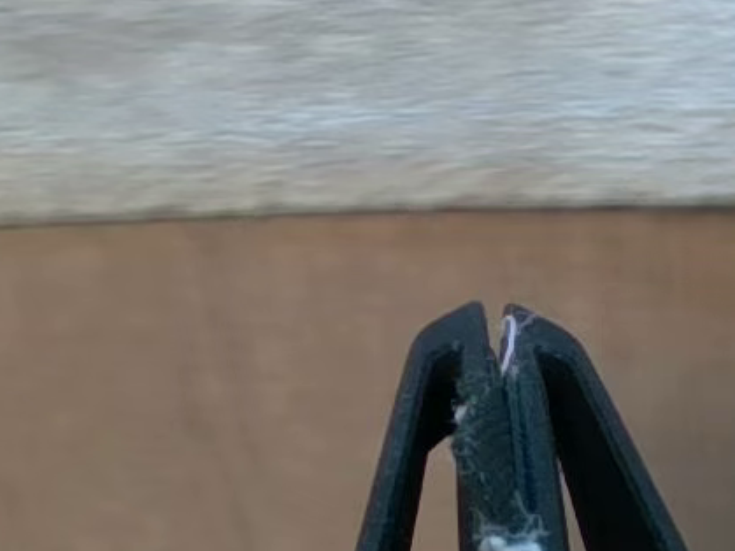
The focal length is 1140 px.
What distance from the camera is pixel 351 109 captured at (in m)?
0.423

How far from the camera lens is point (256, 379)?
1.536 feet

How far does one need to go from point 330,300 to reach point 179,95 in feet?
0.316

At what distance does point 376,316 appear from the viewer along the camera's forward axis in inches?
17.95

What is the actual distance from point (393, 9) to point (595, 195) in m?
0.097

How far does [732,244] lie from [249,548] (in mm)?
238

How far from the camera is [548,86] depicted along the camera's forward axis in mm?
412

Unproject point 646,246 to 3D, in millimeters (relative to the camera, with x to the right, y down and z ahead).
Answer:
(107, -10, 440)

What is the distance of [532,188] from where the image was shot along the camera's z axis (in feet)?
1.387

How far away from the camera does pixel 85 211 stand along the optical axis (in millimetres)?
445

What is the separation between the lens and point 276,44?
419 mm

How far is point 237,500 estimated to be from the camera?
48.6 centimetres

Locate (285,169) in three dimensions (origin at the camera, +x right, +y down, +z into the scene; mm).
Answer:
(-30, -38, 432)

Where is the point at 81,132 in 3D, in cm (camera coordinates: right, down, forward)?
(-10.5, -5.1, 43.4)

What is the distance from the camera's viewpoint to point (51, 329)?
1.538 ft

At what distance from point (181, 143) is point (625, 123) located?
16.1cm

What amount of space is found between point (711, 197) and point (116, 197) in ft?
0.718

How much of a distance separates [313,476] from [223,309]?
0.265ft
